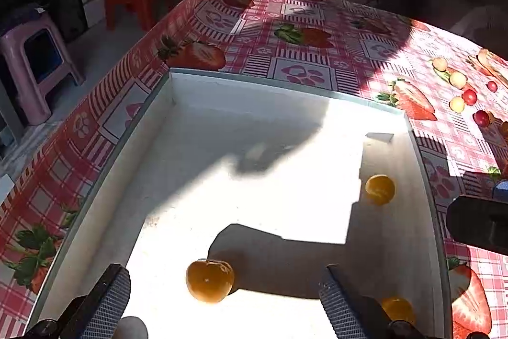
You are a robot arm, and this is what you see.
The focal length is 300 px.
Does nudging the orange fruit at column 209, row 279 toward the right edge of the picture mean closing in on the orange-yellow tomato at column 379, row 186 sideways?
Yes

If the orange-yellow tomato at column 379, row 186 is tapped gently on its left side as the camera sees it, so it shifts a bit, are the orange fruit at column 209, row 279 and the orange-yellow tomato at column 379, row 186 further apart or closer together afterwards?
Further apart

